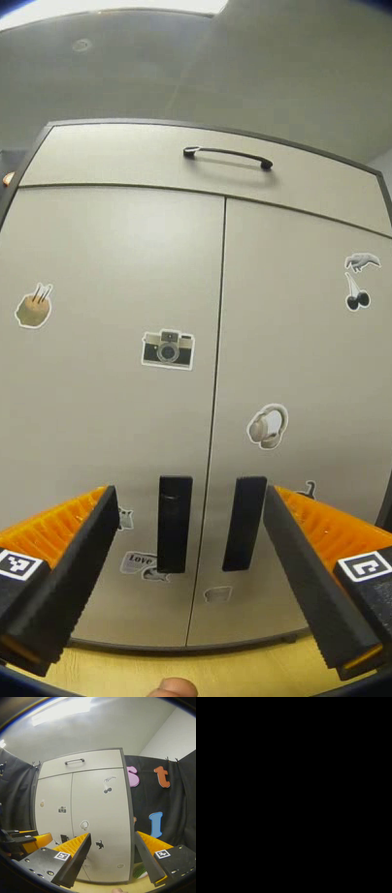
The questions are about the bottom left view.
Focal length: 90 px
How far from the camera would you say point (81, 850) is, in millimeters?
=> It's roughly 91 millimeters from the lens.
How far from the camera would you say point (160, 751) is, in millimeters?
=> It's roughly 1108 millimeters from the lens.
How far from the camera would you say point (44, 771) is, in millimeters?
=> It's roughly 469 millimeters from the lens.
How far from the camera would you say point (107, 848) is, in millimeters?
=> It's roughly 313 millimeters from the lens.
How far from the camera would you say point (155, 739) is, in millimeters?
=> It's roughly 1176 millimeters from the lens.
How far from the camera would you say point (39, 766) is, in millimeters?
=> It's roughly 892 millimeters from the lens.
